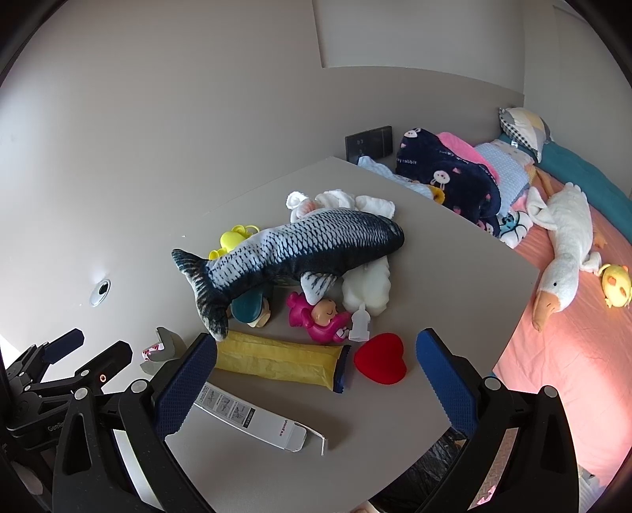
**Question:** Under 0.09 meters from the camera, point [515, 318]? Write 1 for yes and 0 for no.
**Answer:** 0

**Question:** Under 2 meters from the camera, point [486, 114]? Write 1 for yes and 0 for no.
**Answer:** 1

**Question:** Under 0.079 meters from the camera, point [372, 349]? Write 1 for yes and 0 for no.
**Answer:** 0

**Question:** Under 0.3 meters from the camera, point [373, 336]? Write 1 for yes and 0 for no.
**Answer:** 1

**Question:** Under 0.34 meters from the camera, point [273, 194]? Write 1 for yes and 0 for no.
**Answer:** 0

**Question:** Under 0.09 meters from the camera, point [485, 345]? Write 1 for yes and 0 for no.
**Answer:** 0

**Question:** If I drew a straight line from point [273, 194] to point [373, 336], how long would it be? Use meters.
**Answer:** about 0.320 meters

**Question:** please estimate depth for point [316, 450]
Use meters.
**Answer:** about 0.159 meters

